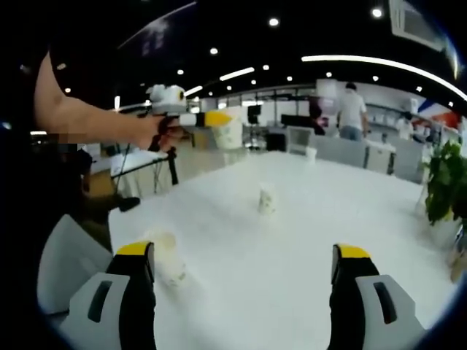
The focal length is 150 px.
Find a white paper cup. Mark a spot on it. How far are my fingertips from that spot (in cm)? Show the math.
Where the fingertips would meet: pixel (253, 240), depth: about 12.8 cm
White paper cup: pixel (268, 198), depth: about 41.4 cm
Ahead = object depth - fingertip depth = 41.4 - 12.8 = 28.6 cm
Right of the fingertips: about 6.4 cm
Down from the fingertips: about 0.3 cm
Total distance = sqrt(ahead^2 + right^2 + down^2) = sqrt(28.6^2 + 6.4^2 + 0.3^2) = 29.3 cm
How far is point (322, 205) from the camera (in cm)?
46.2
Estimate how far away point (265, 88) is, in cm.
517.0
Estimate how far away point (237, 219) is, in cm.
42.7
